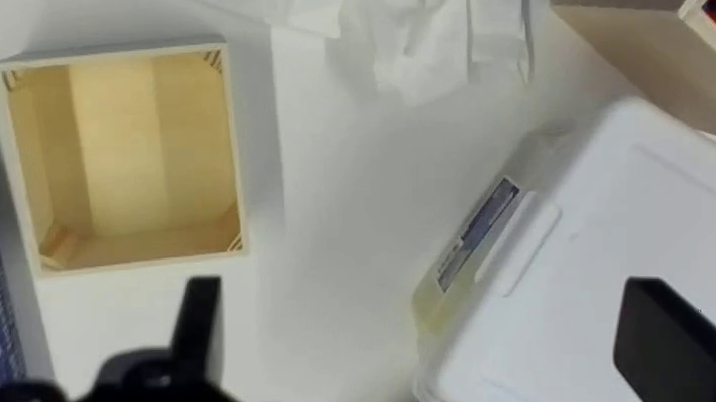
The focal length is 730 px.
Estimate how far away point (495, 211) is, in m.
0.49
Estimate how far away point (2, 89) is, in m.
0.41
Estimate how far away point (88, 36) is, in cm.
46.7
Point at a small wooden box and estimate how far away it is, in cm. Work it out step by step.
Position in the image: (121, 162)
Opposite edges: (7, 168), (233, 144)
Size in the image = √((233 − 7)² + (168 − 144)²) = 227 px
True size ≈ 14.5 cm
Distance = focal length × true size / size in the image = 730 × 14.5 / 227 = 46.6 cm
